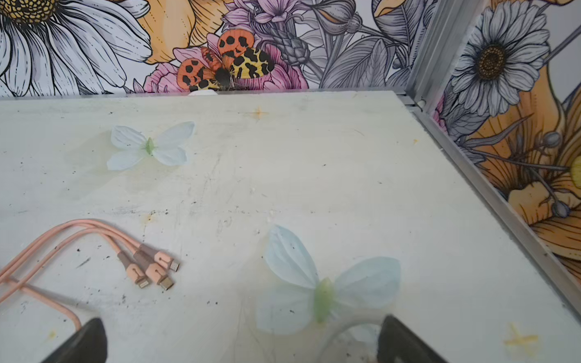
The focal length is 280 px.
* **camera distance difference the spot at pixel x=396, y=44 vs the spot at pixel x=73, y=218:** 22 cm.
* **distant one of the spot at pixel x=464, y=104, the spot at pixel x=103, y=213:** The spot at pixel x=464, y=104.
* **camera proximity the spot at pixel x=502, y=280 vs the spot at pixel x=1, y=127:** The spot at pixel x=502, y=280.
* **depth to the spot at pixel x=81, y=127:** 31 cm.
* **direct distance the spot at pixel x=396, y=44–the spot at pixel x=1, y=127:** 56 cm.
